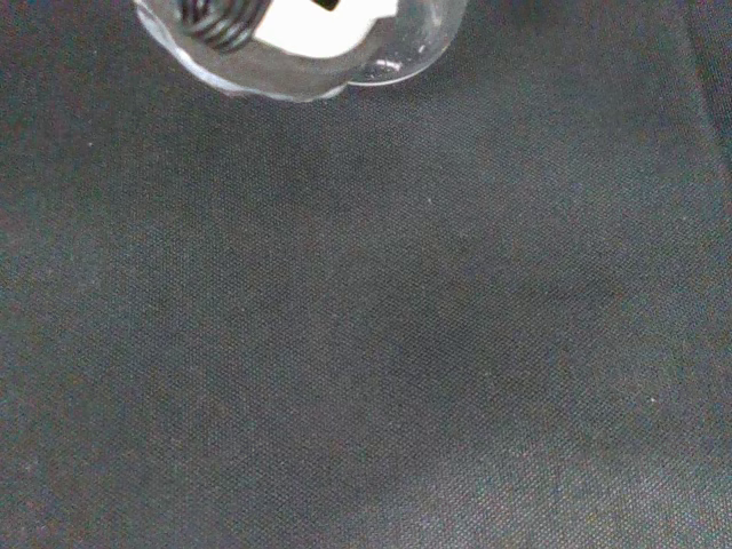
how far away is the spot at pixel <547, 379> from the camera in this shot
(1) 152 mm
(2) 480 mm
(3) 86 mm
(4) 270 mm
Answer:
(1)
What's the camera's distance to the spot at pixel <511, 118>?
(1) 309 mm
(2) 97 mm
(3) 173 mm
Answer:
(3)
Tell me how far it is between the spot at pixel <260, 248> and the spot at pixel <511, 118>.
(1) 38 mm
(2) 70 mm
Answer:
(2)
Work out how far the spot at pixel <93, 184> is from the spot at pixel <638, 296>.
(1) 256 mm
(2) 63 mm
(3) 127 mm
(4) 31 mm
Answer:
(3)
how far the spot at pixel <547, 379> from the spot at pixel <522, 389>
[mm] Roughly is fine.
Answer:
6 mm.
